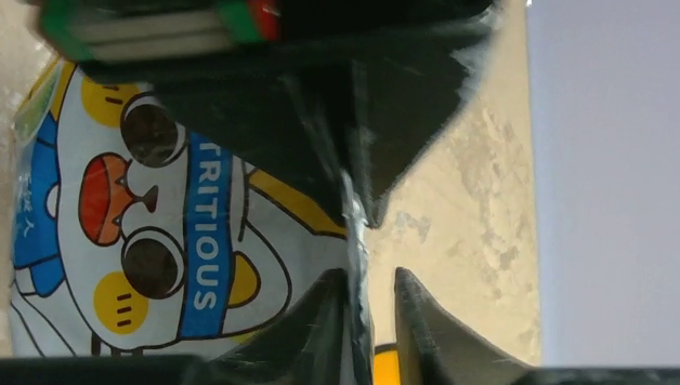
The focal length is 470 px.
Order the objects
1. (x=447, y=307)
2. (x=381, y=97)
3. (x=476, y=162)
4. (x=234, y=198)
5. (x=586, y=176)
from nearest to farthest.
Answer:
(x=381, y=97)
(x=234, y=198)
(x=447, y=307)
(x=476, y=162)
(x=586, y=176)

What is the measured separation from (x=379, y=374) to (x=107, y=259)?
0.340 meters

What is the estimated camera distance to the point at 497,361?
7.5 centimetres

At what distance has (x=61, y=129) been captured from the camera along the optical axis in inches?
7.25

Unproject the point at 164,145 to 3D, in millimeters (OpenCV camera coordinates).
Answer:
(-62, -16, 172)

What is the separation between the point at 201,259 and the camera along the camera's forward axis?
0.165 meters

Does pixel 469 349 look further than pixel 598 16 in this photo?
No

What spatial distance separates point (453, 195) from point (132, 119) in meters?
0.450

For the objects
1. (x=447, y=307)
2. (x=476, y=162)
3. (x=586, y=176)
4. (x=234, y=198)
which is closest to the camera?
(x=234, y=198)

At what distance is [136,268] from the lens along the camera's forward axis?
0.173 m

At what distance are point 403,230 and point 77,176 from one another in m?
0.375

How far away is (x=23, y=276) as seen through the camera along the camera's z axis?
194 mm

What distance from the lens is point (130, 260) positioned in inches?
6.83

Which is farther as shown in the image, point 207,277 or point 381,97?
point 207,277

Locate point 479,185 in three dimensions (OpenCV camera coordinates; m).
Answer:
(0.182, -0.009, 0.605)

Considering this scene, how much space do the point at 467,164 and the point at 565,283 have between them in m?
0.262

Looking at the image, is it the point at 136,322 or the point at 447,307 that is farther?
the point at 447,307

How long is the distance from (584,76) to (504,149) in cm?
17.4

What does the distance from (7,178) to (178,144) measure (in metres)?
0.200

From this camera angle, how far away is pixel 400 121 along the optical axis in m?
0.079

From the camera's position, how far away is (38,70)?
1.046ft

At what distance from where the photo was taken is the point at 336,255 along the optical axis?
0.150 m

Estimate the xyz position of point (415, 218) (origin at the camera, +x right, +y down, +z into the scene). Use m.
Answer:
(0.086, 0.030, 0.527)
